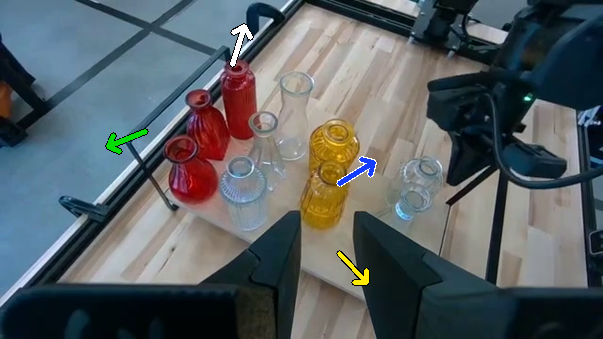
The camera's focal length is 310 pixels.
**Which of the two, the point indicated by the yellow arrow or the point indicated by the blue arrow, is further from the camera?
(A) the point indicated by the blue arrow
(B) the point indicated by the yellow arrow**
A

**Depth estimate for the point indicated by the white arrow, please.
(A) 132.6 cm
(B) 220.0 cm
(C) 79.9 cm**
B

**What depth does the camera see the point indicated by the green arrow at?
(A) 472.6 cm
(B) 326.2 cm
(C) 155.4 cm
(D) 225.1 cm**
C

